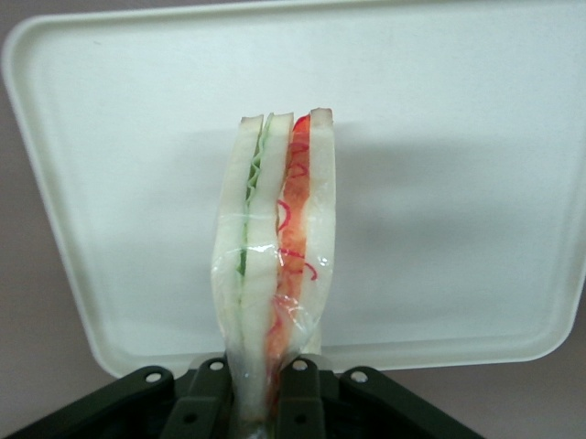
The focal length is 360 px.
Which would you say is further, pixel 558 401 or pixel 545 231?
pixel 558 401

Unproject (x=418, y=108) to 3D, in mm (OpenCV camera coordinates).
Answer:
(78, -74, 225)

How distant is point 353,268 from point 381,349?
0.262 feet

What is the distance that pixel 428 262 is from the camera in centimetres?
26.4

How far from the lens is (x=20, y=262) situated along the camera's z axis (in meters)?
0.27

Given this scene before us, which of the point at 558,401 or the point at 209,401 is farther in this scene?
the point at 558,401

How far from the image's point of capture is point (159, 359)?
29.5 centimetres

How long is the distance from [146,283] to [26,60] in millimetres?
161

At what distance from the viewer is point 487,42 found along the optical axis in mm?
212

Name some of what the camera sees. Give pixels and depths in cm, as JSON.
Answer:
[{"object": "sandwich", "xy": [274, 247], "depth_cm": 13.6}]

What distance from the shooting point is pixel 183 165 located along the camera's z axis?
23.7 centimetres

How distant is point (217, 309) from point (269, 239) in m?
0.03

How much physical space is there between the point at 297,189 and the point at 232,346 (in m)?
0.07

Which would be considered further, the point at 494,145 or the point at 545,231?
the point at 545,231

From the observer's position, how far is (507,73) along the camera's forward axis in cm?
21.8

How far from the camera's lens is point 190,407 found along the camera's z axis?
0.09m

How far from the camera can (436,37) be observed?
0.692ft

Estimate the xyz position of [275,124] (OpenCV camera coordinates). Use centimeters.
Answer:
(-1.0, -5.0, 17.7)
